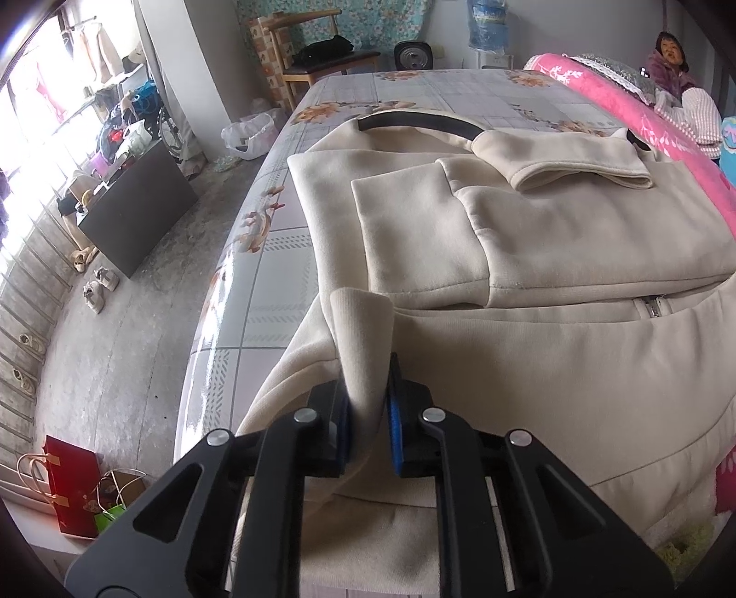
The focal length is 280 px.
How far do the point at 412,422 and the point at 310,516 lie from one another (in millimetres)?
73

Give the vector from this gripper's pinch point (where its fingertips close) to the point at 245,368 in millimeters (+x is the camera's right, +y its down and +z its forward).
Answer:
(-73, 9, 20)

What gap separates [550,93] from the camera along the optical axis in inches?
14.02

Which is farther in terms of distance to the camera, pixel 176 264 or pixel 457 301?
pixel 176 264

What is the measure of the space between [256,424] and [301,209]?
0.565 ft

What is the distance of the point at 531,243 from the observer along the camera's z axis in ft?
0.48

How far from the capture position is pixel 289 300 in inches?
6.77

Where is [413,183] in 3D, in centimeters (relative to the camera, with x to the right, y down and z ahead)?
(3.0, -7.6, 18.5)

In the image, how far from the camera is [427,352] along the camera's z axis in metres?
0.12

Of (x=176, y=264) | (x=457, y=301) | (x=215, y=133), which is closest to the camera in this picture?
(x=457, y=301)

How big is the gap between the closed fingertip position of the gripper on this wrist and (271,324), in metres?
0.07

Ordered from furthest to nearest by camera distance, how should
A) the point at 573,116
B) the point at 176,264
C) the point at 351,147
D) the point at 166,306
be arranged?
the point at 176,264
the point at 166,306
the point at 573,116
the point at 351,147

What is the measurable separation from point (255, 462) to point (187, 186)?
1.48m

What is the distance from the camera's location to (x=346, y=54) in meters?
1.03

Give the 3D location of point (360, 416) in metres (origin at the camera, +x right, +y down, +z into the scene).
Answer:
(-0.003, 0.043, 0.091)

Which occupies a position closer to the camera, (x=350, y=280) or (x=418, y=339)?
(x=418, y=339)

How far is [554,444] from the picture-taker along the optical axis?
95 millimetres

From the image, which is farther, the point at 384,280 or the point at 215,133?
the point at 215,133

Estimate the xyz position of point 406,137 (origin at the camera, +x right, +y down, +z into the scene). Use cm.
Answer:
(3.4, -14.4, 23.1)

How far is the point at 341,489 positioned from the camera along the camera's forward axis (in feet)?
0.33

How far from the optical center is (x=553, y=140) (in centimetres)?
18.7

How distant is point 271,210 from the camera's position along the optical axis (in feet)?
0.75

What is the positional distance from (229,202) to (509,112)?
1.18 metres

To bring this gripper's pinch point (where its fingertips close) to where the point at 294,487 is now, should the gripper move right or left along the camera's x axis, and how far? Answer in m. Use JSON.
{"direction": "left", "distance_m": 0.017}

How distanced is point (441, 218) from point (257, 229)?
0.479 feet

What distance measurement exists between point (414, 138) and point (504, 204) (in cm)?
11.8

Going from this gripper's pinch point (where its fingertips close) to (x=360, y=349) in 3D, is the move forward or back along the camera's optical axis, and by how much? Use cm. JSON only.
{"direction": "back", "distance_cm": 3.2}
